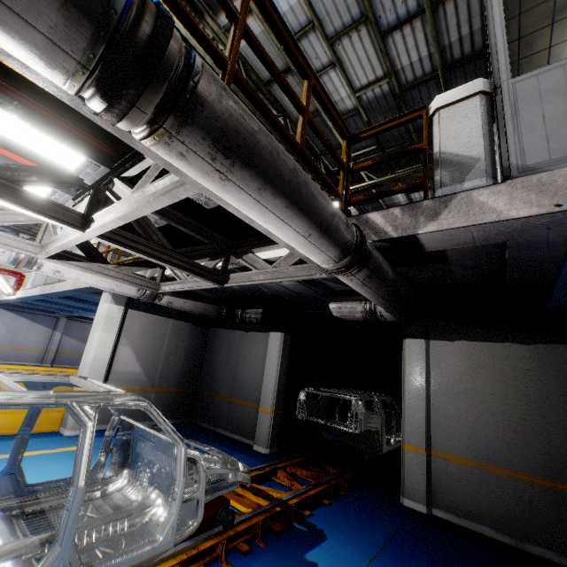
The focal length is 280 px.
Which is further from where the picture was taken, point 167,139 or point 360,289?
point 360,289

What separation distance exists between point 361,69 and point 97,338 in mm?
9455

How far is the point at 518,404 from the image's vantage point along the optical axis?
16.6 feet

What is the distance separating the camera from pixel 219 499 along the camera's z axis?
3834 millimetres

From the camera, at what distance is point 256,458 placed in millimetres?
7102

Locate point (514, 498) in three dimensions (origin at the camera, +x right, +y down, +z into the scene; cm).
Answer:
(386, 359, 474)

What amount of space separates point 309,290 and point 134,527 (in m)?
4.20

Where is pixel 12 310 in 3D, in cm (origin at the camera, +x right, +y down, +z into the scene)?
(-1903, 190, 1994)

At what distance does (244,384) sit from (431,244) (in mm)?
7425

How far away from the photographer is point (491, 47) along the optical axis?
321cm

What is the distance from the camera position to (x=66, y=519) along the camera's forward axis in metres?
2.11

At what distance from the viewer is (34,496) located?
10.7ft

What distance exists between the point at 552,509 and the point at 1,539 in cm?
721

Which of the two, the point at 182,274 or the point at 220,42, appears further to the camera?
the point at 220,42

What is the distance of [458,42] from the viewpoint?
590 cm

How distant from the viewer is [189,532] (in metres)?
2.88

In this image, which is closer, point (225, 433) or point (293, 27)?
point (293, 27)

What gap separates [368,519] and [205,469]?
3.47 metres

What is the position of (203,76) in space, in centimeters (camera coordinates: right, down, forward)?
(-36, -92, 126)

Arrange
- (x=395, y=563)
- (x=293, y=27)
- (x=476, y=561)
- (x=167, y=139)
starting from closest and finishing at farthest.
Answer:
(x=167, y=139) → (x=395, y=563) → (x=476, y=561) → (x=293, y=27)

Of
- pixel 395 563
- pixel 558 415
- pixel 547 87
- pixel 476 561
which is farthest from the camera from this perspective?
pixel 558 415

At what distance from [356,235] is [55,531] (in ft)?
13.4

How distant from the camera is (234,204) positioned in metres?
1.80
